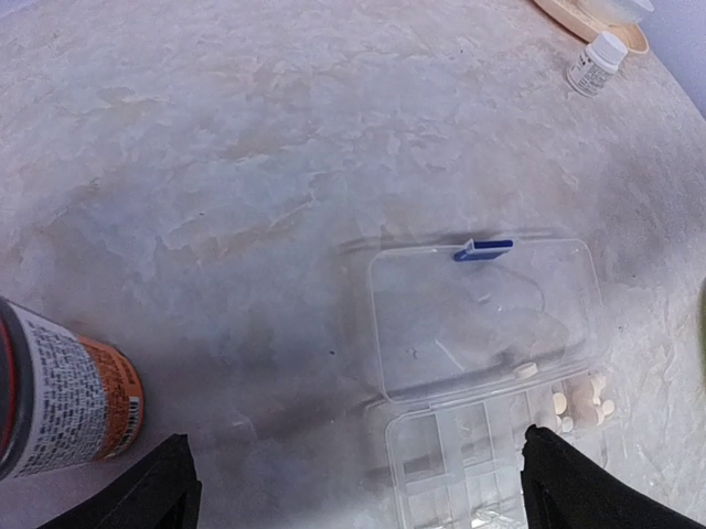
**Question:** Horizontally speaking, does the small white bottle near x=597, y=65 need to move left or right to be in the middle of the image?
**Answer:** left

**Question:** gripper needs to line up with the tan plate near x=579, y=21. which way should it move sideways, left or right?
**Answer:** right

